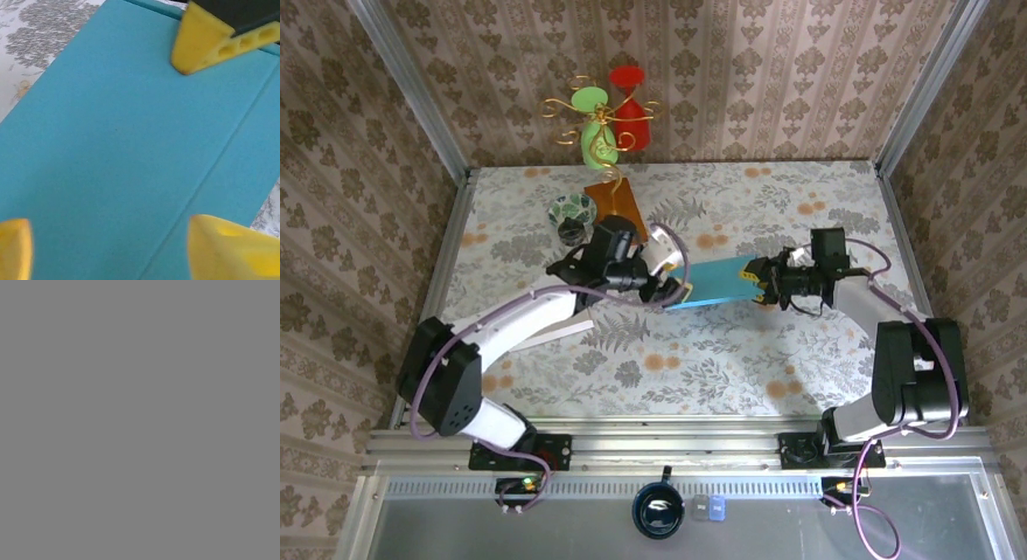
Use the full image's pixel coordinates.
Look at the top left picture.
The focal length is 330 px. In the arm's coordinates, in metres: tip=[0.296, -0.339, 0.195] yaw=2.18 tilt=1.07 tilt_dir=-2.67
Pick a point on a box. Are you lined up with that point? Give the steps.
Box: pixel (126, 155)
Going straight down, the gripper lands at: (72, 275)
Gap right in the picture: about 0.024 m
Gap up in the picture: about 0.057 m
Picture right, in the arm's axes = (cos(yaw), sin(yaw)) = (cos(2.18), sin(2.18)) = (-0.572, 0.820)
Picture up, in the arm's axes = (-sin(yaw), cos(yaw)) = (-0.820, -0.572)
Move = gap right * picture right + gap up * picture up = 0.024 * (-0.572, 0.820) + 0.057 * (-0.820, -0.572) = (-0.060, -0.013) m
Goal = tip + move = (0.296, -0.339) + (-0.060, -0.013) = (0.236, -0.352) m
Length of the move = sqrt((-0.060)^2 + (-0.013)^2) = 0.061 m
Lined up (within 0.02 m)? 0.061 >= 0.02, so no
